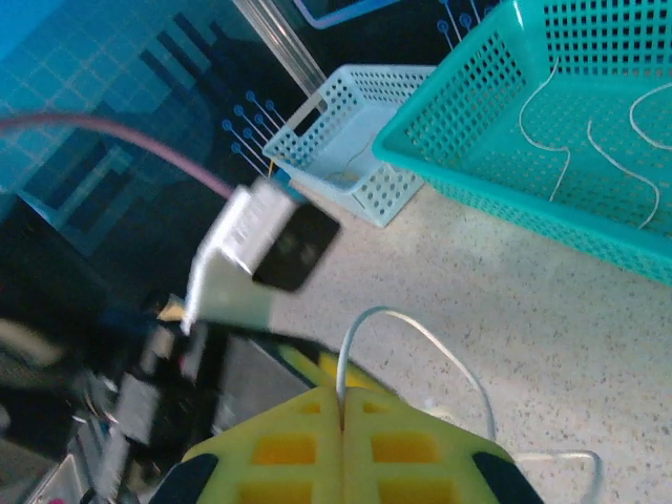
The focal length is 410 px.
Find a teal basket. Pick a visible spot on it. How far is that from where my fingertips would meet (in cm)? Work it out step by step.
Where the fingertips would meet: at (343, 408), depth ~ 9.3 cm
Teal basket: at (456, 135), depth ~ 48.9 cm
Forward = object depth - fingertip depth = 48.9 - 9.3 = 39.6 cm
Right of the fingertips ~ 14.0 cm
Down from the fingertips ~ -17.8 cm
Straight-line distance = sqrt(forward**2 + right**2 + down**2) = sqrt(39.6**2 + 14.0**2 + (-17.8)**2) = 45.6 cm
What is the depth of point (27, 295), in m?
0.16
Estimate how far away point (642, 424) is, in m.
0.27
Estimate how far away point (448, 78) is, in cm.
46.5
